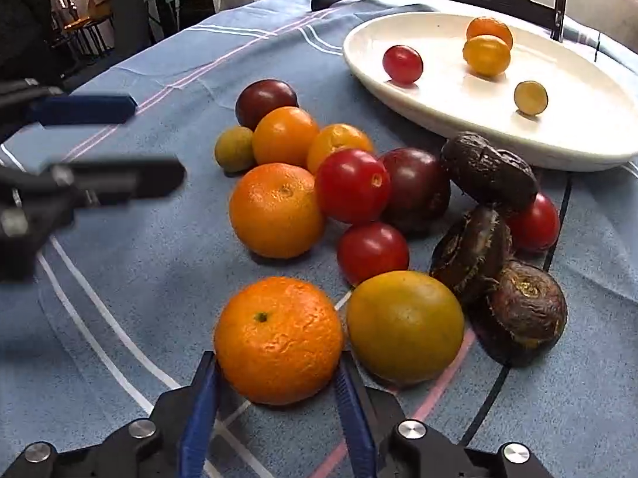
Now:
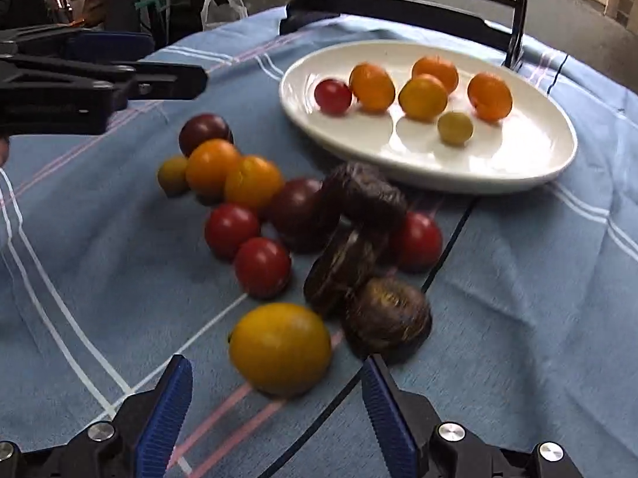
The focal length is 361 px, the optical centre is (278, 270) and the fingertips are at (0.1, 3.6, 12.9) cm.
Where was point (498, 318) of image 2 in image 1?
[619, 303]
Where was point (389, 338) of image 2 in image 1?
[543, 335]
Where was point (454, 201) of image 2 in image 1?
[550, 177]
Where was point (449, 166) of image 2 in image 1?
[536, 140]
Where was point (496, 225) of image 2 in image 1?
[595, 204]
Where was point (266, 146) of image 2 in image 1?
[336, 118]
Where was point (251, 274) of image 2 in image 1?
[364, 264]
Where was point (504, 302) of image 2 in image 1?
[622, 286]
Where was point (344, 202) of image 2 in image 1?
[476, 176]
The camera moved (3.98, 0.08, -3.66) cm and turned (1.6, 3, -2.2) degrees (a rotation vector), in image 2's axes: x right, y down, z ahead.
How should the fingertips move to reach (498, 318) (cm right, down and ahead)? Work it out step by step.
Same point in image 1: (619, 303)
Lens distortion: too large to triangulate
Estimated depth ≈ 15.1 cm
Right of the camera ≈ 10.7 cm
Down from the camera ≈ 2.3 cm
Offset = (right, down, depth) - fingertips = (10.7, 2.3, 15.1) - (0.1, 3.6, 12.9) = (10.6, -1.3, 2.2) cm
Would the fingertips close on that exact spot? no
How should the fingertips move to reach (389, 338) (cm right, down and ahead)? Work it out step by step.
Same point in image 1: (543, 335)
Lens distortion: too large to triangulate
Estimated depth ≈ 14.1 cm
Right of the camera ≈ 4.5 cm
Down from the camera ≈ 2.8 cm
Offset = (right, down, depth) - fingertips = (4.5, 2.8, 14.1) - (0.1, 3.6, 12.9) = (4.4, -0.8, 1.2) cm
Would the fingertips close on that exact spot? maybe
